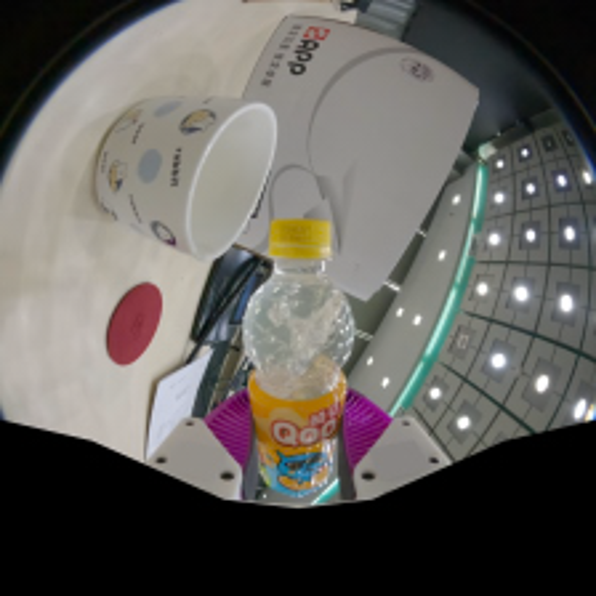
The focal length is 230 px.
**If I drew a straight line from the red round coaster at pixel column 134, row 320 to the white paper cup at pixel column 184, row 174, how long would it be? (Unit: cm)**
It's about 17.4 cm.

